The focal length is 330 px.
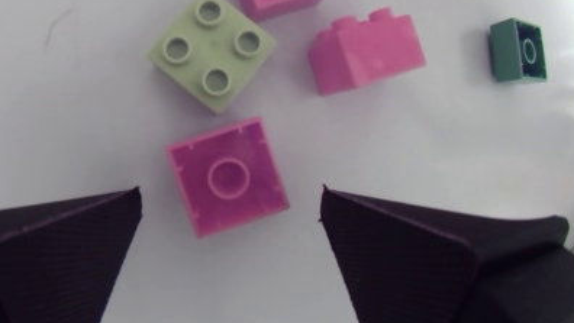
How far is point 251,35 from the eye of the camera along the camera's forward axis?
100 millimetres

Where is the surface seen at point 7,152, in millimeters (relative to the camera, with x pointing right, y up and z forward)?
(-113, -1, 100)

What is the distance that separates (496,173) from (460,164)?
1.32 inches

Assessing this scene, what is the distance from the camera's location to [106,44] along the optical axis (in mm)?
106

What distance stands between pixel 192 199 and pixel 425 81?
0.11 m

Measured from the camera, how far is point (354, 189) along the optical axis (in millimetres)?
138

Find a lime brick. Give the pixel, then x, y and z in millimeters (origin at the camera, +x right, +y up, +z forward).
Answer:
(210, 49), at (-24, 35, 97)

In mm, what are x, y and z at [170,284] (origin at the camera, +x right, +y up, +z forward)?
(-46, -52, 123)

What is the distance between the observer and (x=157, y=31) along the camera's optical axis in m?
0.11

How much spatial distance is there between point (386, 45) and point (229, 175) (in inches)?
2.64

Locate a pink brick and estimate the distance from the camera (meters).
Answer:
[226,174], 0.104 meters

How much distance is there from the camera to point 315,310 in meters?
0.14

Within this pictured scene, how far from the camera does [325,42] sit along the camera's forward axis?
10.7 centimetres

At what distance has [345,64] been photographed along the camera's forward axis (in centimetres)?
9.9

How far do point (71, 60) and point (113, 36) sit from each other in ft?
0.07

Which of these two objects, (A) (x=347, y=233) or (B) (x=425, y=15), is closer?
(A) (x=347, y=233)

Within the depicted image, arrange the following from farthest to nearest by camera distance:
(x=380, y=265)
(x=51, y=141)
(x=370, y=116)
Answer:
(x=370, y=116), (x=51, y=141), (x=380, y=265)

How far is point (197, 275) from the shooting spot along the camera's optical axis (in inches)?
4.95

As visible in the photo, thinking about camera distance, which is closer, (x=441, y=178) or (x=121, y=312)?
(x=121, y=312)
